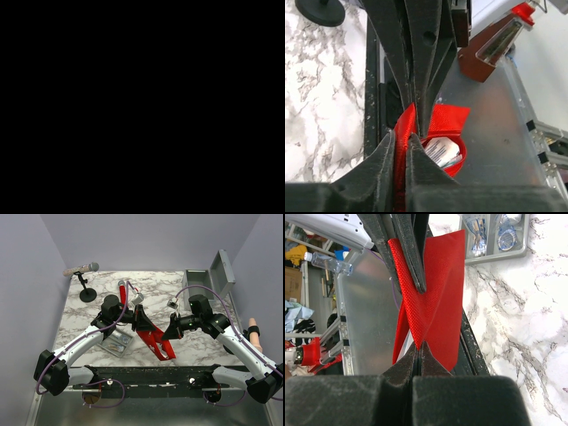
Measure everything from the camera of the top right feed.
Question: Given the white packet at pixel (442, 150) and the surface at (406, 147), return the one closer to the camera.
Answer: surface at (406, 147)

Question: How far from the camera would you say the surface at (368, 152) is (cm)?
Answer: 44.9

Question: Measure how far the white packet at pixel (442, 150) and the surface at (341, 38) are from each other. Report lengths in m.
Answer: 0.423

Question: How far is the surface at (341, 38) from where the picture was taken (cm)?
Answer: 56.3

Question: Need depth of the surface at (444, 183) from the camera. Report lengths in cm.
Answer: 7.8

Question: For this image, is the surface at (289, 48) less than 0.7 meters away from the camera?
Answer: Yes.

